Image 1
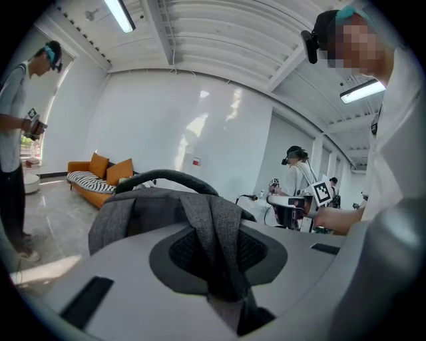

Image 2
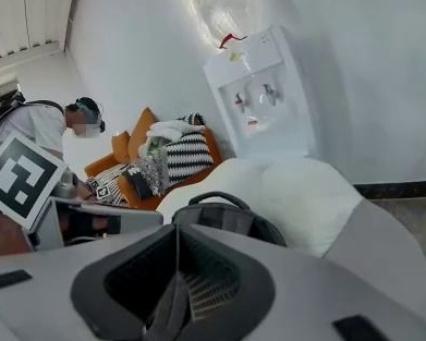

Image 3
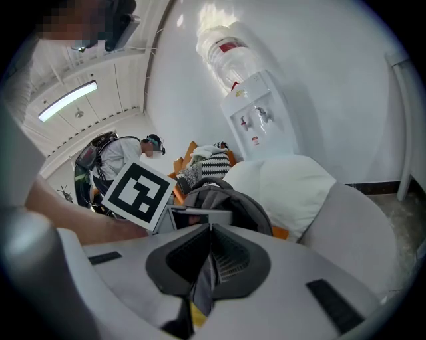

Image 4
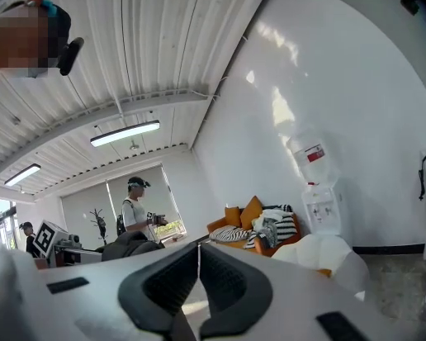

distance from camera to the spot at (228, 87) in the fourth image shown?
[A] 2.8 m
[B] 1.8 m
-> [B]
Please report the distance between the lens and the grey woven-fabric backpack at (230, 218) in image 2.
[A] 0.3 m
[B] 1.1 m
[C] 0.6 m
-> [A]
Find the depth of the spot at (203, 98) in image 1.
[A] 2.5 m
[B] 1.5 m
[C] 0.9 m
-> [B]
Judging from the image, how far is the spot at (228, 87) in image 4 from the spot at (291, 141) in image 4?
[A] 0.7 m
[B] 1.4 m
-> [B]
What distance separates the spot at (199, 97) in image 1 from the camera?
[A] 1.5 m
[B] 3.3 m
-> [A]
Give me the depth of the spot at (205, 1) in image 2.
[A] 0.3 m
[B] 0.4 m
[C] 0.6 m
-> [B]
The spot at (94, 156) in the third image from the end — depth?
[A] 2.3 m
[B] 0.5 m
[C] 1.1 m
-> [A]
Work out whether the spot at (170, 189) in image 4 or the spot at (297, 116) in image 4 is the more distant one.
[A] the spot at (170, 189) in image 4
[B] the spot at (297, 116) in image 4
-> [A]
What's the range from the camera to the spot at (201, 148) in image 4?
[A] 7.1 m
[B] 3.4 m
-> [B]
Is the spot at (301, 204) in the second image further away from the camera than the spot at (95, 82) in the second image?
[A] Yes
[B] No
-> [B]
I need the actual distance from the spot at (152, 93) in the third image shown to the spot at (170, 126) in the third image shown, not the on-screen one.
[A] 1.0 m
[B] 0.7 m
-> [A]
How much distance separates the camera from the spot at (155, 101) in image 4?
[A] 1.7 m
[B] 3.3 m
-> [A]
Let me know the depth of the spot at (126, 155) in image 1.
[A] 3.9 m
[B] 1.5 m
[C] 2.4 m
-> [B]
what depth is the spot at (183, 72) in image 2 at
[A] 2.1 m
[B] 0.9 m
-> [B]
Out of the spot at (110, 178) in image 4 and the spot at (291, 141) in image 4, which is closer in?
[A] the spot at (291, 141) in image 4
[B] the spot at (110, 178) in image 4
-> [A]
